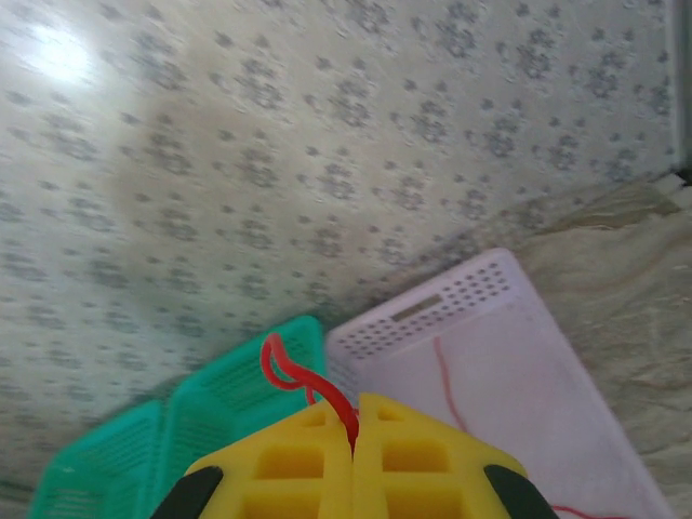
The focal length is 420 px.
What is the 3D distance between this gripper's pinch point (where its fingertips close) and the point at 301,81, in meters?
0.360

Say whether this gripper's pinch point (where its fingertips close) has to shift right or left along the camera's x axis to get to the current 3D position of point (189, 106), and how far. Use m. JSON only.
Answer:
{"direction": "left", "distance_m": 0.147}

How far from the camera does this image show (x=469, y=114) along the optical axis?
1.427 feet

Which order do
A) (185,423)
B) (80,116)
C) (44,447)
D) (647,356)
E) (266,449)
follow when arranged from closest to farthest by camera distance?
(266,449) → (80,116) → (647,356) → (185,423) → (44,447)

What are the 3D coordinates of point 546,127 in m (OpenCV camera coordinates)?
(0.218, -0.146, 0.459)

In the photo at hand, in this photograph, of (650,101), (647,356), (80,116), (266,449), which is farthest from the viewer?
(650,101)

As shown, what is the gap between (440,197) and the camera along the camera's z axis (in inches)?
19.67

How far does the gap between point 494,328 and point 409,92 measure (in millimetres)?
289

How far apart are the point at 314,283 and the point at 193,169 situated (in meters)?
0.214

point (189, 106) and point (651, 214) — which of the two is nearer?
point (189, 106)

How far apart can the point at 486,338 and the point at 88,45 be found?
49.4 centimetres

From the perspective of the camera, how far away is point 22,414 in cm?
65.6

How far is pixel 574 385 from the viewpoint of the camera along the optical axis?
422mm

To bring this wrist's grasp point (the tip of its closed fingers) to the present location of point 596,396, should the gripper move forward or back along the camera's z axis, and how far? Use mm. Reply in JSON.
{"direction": "forward", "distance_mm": 244}

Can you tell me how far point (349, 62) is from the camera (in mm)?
384

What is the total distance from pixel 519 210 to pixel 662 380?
23.8 centimetres

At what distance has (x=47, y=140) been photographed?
388 millimetres

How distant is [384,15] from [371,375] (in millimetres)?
416

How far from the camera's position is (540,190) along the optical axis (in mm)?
516

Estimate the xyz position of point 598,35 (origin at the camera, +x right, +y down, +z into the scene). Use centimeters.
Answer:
(24.1, -21.6, 40.1)

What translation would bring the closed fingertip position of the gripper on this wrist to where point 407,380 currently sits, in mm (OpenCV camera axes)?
(74, 116, 438)

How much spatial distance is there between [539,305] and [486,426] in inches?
5.64

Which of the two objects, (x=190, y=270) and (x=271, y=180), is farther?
(x=190, y=270)

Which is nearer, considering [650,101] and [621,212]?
[650,101]

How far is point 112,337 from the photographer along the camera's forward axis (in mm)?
573

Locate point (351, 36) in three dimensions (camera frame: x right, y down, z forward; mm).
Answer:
(4, -197, 370)

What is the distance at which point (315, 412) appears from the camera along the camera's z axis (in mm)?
83
